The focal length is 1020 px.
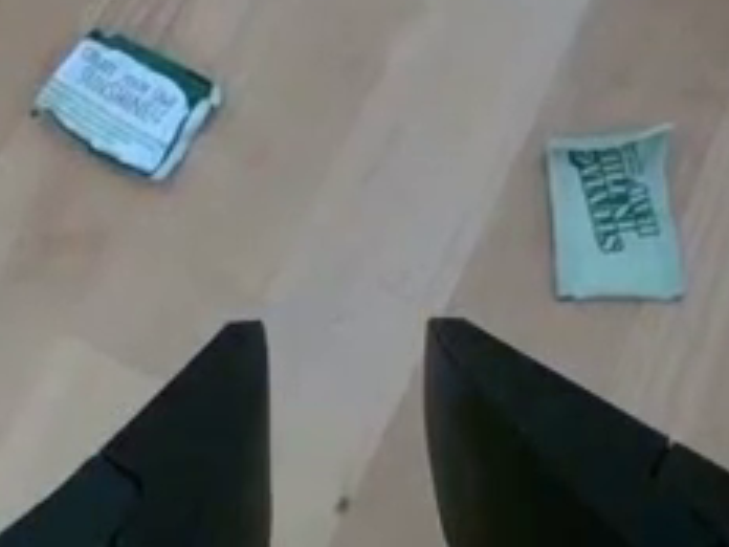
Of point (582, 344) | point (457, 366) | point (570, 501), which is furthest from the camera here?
point (582, 344)

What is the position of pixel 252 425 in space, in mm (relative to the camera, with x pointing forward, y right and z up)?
(84, -9, -12)

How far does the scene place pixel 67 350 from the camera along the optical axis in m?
0.294

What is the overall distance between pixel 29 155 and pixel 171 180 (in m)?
0.046

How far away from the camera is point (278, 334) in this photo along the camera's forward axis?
29.5 cm

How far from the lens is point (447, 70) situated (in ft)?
1.022

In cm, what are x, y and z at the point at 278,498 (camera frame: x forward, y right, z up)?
(28.6, -2.5, -6.1)

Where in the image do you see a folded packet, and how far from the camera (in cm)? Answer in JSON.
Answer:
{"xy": [133, 105], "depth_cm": 30.4}

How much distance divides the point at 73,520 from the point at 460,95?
0.849 ft

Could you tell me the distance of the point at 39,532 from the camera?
0.063m

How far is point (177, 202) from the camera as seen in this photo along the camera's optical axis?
0.303 m

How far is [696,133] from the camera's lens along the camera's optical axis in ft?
1.008

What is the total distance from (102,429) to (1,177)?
0.276 feet

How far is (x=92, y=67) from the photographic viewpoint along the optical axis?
30.5 centimetres

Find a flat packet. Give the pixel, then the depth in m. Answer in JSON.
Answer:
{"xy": [617, 212], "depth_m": 0.300}

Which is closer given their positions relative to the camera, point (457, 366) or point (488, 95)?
point (457, 366)

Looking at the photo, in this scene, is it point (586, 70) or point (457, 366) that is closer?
point (457, 366)

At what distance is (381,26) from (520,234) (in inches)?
3.03

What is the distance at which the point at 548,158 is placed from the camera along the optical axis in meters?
0.304
